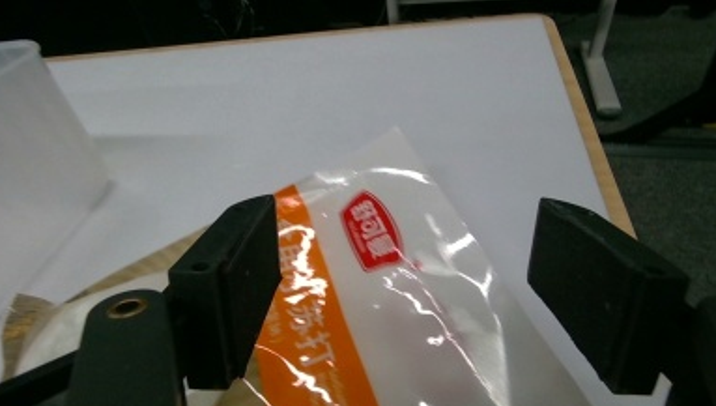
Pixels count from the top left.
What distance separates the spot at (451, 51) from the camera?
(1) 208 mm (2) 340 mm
2
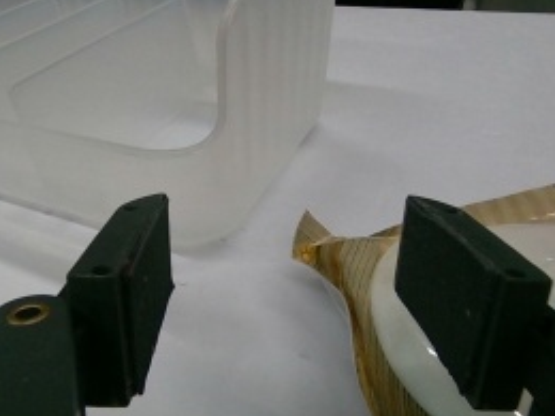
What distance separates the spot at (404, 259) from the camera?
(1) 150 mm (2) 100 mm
2
